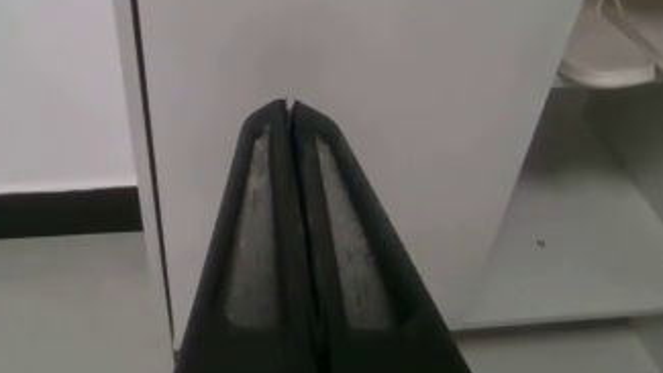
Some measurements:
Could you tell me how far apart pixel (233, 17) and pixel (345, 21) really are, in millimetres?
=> 58 millimetres.
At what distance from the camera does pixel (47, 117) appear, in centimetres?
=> 67 centimetres.
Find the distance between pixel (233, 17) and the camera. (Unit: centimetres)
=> 33 centimetres.
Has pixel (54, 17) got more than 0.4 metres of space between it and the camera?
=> Yes.
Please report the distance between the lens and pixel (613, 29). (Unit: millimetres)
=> 533 millimetres.
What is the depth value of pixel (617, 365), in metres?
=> 0.73 metres.
